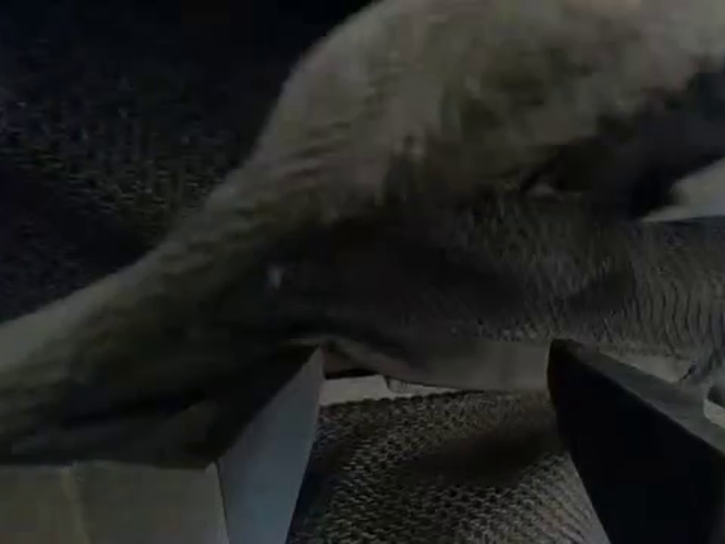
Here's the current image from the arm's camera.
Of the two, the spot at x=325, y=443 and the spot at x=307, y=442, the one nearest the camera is the spot at x=307, y=442.
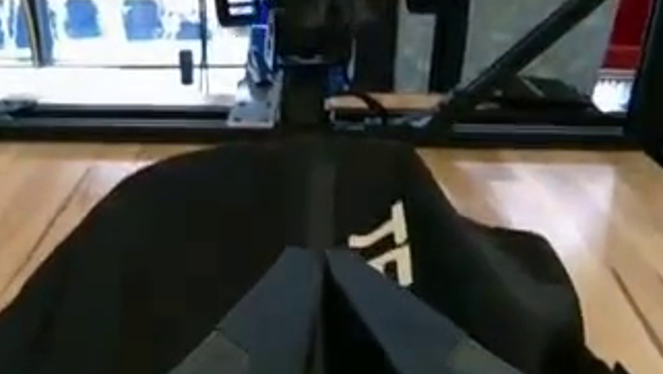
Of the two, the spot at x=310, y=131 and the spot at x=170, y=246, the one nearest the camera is the spot at x=170, y=246.
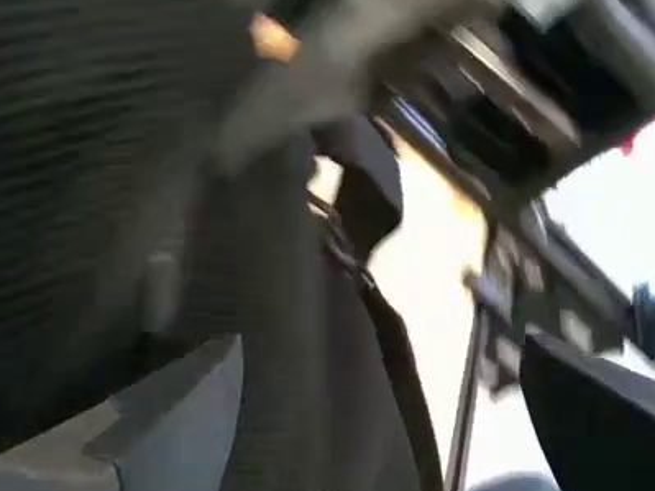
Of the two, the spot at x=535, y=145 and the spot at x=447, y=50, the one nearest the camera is the spot at x=447, y=50.
